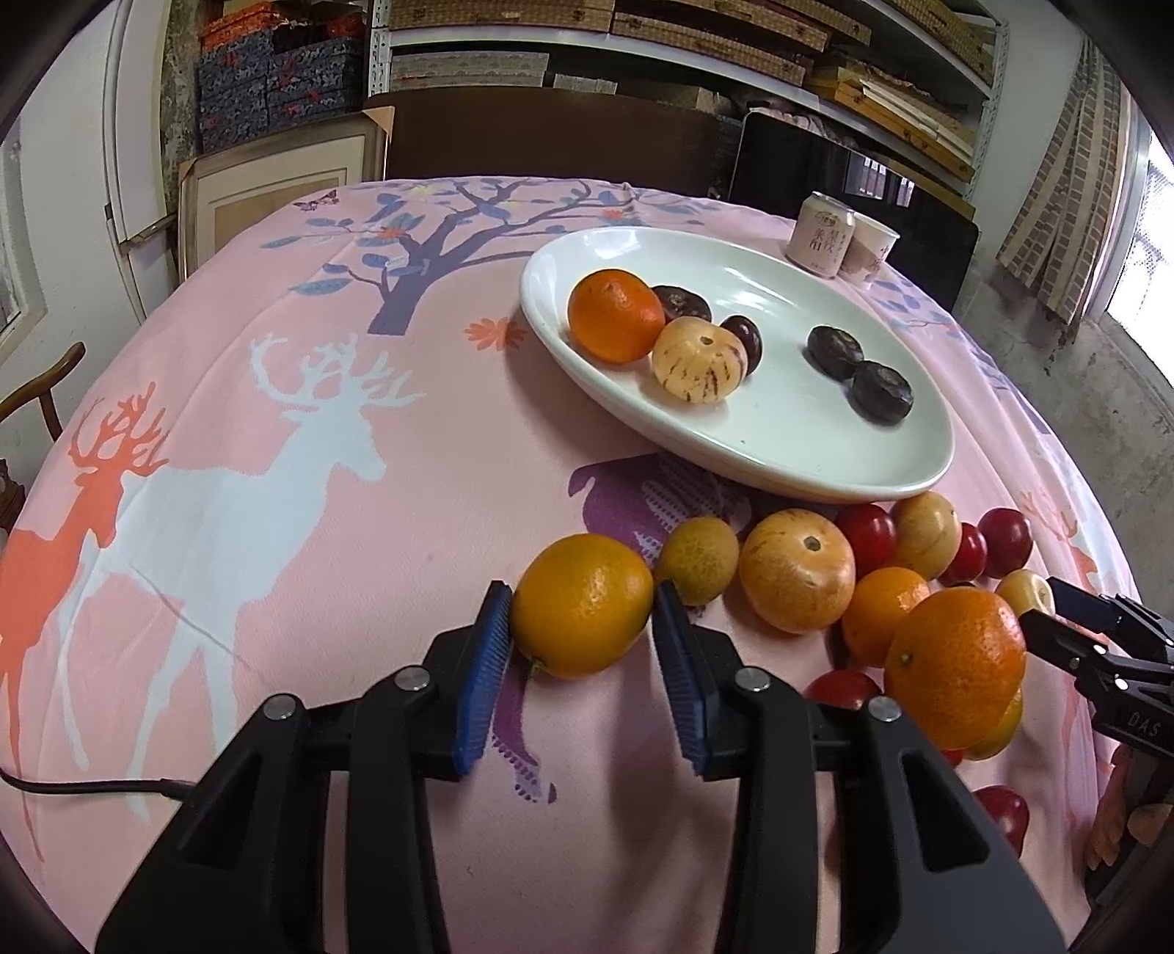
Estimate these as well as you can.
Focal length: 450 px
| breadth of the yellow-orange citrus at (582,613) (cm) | 3 |
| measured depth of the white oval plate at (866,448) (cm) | 20 |
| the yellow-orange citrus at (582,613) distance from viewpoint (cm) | 11 |
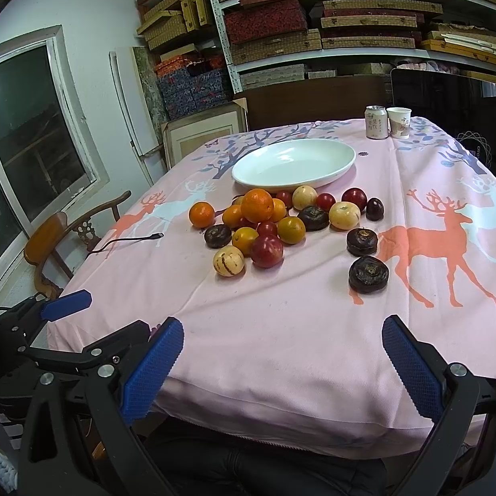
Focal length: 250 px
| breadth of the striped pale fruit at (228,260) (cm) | 4 |
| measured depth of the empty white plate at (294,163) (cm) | 53 |
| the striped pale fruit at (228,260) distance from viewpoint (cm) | 29 |
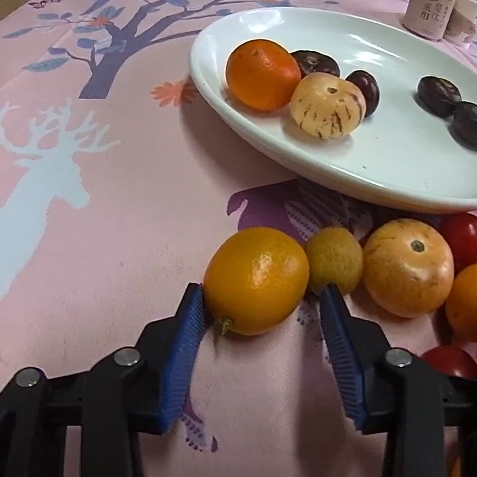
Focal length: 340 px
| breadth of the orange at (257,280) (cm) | 4 |
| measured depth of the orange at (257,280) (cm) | 11 |
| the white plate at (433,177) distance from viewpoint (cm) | 19 |
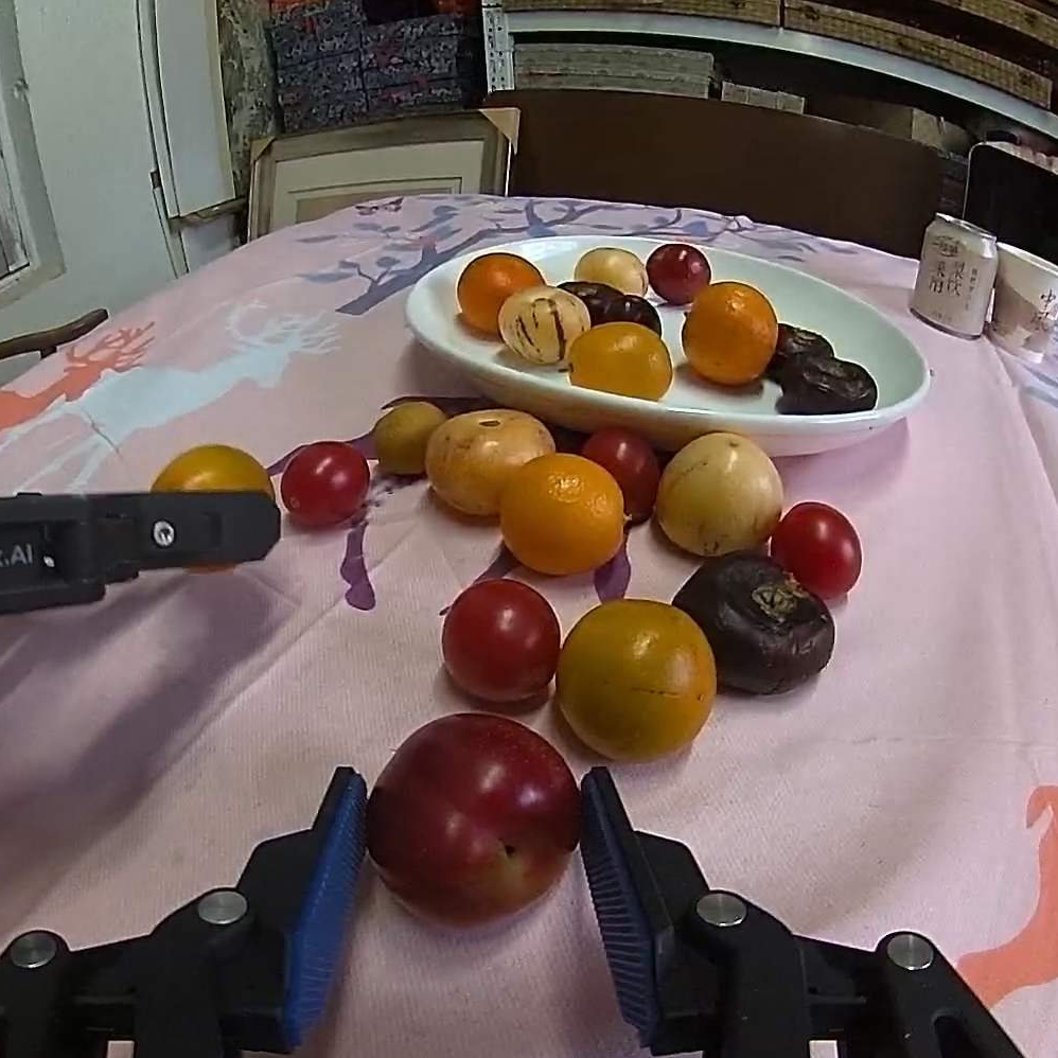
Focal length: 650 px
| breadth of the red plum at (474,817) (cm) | 4 |
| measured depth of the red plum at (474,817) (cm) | 11 |
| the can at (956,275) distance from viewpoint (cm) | 34 |
